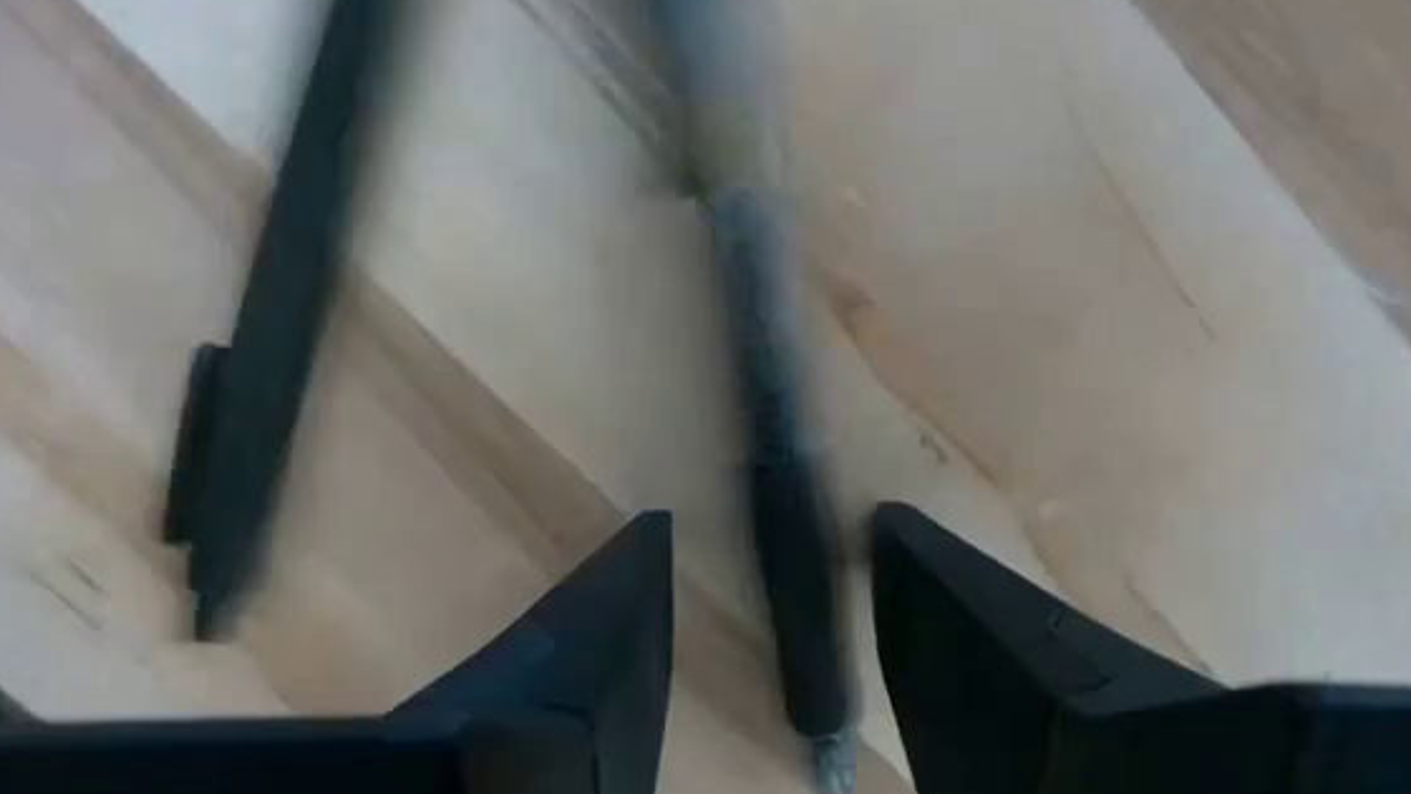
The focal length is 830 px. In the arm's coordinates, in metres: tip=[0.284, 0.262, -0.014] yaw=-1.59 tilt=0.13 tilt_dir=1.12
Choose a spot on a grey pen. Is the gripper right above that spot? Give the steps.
Grey pen: pixel (764, 424)
Spot straight below the gripper: (763, 542)
Gap right in the picture ≈ -0.001 m
Gap up in the picture ≈ 0.018 m
Picture right, in the arm's axes = (cos(yaw), sin(yaw)) = (cos(-1.59), sin(-1.59)) = (-0.019, -1.000)
Picture up, in the arm's axes = (-sin(yaw), cos(yaw)) = (1.000, -0.019)
Move = gap right × picture right + gap up × picture up = -0.001 × (-0.019, -1.000) + 0.018 × (1.000, -0.019) = (0.018, 0.001) m
Target = tip + move = (0.284, 0.262) + (0.018, 0.001) = (0.302, 0.263) m
Length of the move = √(0.018² + 0.001²) = 0.018 m
Lined up (within 0.02 m)? 0.018 < 0.02, so yes
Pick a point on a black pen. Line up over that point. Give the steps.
Black pen: pixel (285, 323)
Spot straight below the gripper: (763, 542)
Gap right in the picture ≈ -0.059 m
Gap up in the picture ≈ 0.029 m
Picture right, in the arm's axes = (cos(yaw), sin(yaw)) = (cos(-1.59), sin(-1.59)) = (-0.019, -1.000)
Picture up, in the arm's axes = (-sin(yaw), cos(yaw)) = (1.000, -0.019)
Move = gap right × picture right + gap up × picture up = -0.059 × (-0.019, -1.000) + 0.029 × (1.000, -0.019) = (0.030, 0.058) m
Target = tip + move = (0.284, 0.262) + (0.030, 0.058) = (0.314, 0.320) m
Length of the move = √(0.030² + 0.058²) = 0.065 m
Lined up already (within 0.02 m)? 0.065 ≥ 0.02, so no
